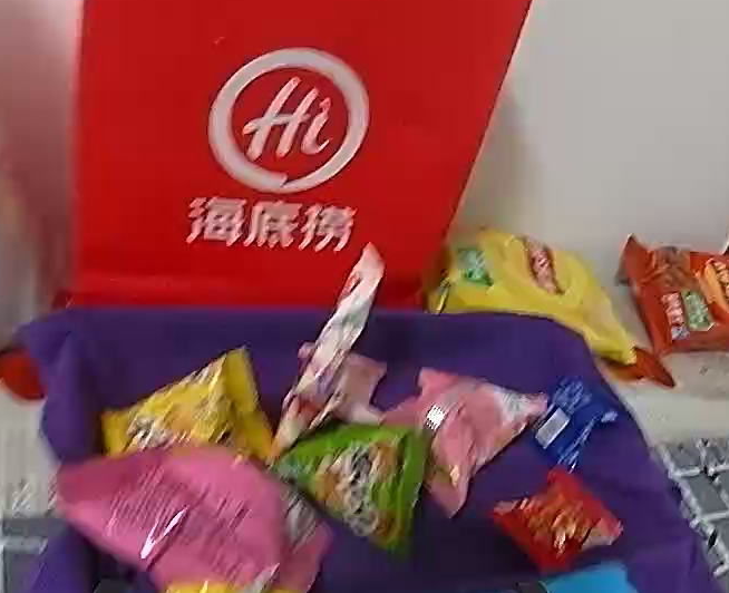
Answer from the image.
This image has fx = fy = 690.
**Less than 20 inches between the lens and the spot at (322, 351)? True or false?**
True.

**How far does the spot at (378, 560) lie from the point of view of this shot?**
12.7 inches.

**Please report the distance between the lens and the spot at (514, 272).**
20.5 inches.

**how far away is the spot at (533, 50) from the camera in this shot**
19.9 inches.

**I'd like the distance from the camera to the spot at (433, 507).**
14.2 inches.

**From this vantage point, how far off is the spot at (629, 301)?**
25.4 inches.

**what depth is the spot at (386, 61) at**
13.9 inches.

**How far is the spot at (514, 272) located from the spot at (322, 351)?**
9.5 inches.

